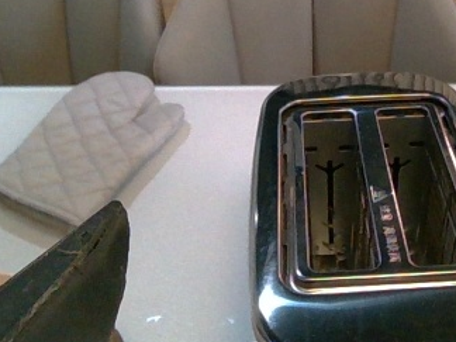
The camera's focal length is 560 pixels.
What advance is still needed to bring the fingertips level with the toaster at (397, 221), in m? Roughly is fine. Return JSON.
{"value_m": 0.16}

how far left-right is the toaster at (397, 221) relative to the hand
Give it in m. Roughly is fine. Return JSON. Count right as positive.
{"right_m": 0.04}

